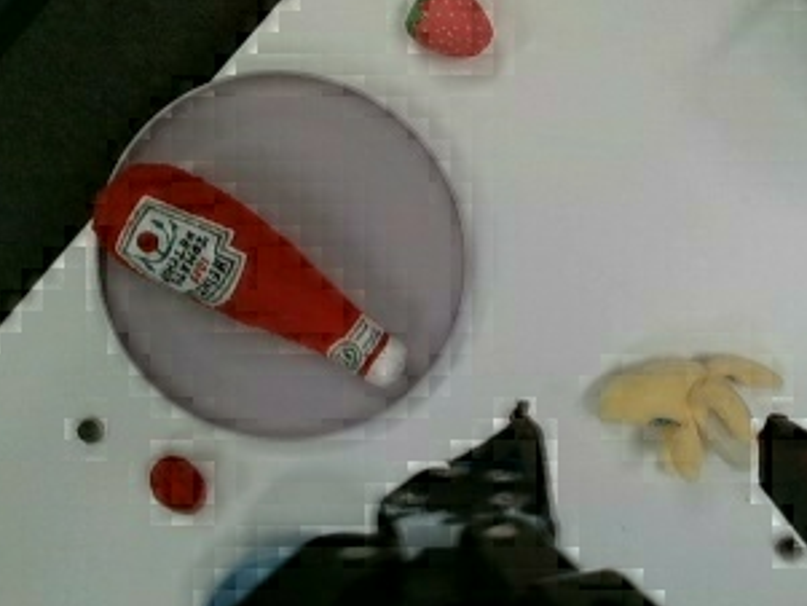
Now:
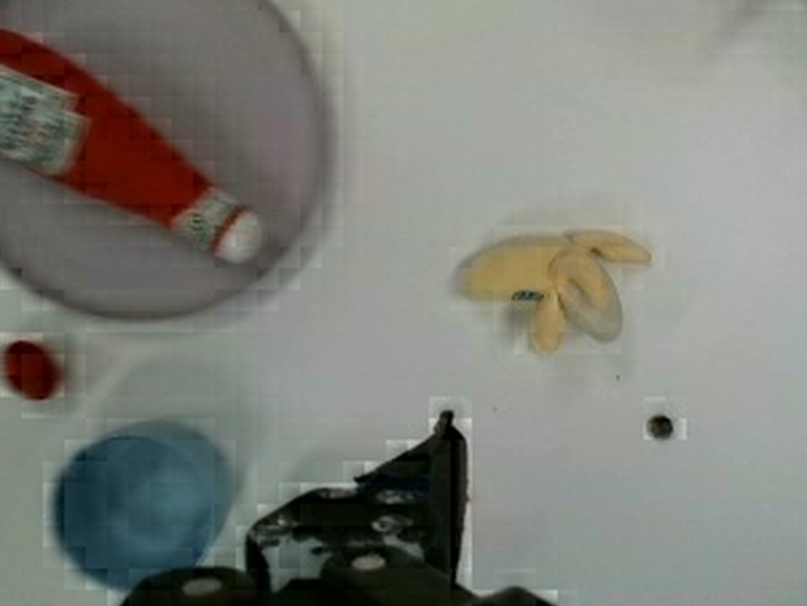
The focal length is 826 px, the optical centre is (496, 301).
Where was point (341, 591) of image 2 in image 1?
on the gripper
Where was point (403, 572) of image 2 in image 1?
on the gripper
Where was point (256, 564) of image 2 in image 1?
on the gripper
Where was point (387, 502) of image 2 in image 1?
on the gripper
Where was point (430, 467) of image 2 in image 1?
on the gripper
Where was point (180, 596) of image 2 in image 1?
on the gripper
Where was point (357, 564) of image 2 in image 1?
on the gripper
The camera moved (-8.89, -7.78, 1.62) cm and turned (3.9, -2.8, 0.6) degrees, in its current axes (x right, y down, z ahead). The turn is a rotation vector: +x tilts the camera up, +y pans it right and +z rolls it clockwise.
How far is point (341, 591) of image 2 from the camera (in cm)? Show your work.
Same point in image 1: it moves with the camera, so can't triangulate
Depth ≈ 9.7 cm
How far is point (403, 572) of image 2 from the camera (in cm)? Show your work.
Same point in image 1: it moves with the camera, so can't triangulate
Depth ≈ 10.0 cm
